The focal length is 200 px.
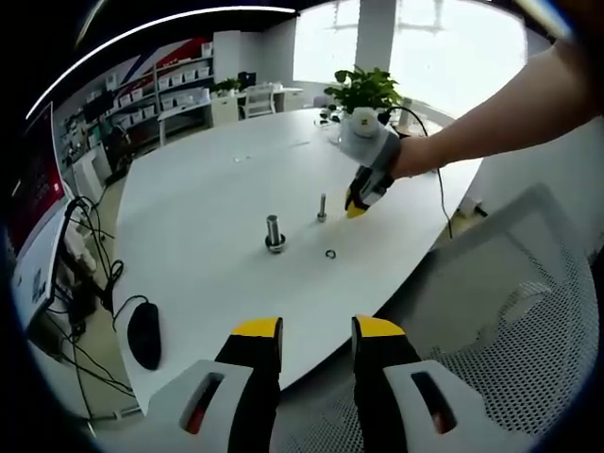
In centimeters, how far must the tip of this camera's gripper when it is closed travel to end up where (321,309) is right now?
16.8

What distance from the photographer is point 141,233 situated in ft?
1.189

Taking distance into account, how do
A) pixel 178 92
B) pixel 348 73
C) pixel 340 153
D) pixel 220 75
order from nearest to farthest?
pixel 340 153, pixel 348 73, pixel 178 92, pixel 220 75

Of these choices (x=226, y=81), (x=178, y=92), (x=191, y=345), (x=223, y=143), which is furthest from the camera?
(x=178, y=92)

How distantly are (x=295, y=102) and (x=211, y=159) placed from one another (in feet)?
9.735

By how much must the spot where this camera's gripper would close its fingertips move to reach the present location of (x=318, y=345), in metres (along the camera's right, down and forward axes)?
(0.012, 0.108, 0.112)

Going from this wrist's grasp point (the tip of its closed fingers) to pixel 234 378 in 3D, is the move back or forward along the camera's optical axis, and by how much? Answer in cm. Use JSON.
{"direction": "back", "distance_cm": 7.4}

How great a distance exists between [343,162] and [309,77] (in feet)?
12.372

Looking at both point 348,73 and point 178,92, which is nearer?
point 348,73

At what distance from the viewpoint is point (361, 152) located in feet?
0.843

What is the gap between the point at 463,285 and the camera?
0.738 ft

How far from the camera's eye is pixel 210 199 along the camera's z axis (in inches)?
18.10

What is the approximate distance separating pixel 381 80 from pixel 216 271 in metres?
1.193

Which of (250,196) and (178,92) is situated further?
(178,92)

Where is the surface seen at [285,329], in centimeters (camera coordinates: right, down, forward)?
(-3.7, 14.1, 25.2)

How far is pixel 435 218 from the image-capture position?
44.1cm

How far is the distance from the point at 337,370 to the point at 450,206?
1.748 ft

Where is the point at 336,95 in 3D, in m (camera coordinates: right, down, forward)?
(0.138, -0.742, 0.929)

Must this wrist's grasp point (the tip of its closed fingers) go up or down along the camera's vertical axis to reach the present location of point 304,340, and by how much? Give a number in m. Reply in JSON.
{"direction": "down", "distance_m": 0.102}

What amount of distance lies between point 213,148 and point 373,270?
773 millimetres

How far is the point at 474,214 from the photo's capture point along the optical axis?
164.1 cm

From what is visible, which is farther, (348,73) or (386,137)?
(348,73)

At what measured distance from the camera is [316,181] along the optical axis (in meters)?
0.526

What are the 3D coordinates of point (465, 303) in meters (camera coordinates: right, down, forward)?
(0.210, 0.102, 0.197)

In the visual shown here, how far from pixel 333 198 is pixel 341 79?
0.905 meters

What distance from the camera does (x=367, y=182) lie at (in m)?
0.317

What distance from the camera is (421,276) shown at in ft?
1.072
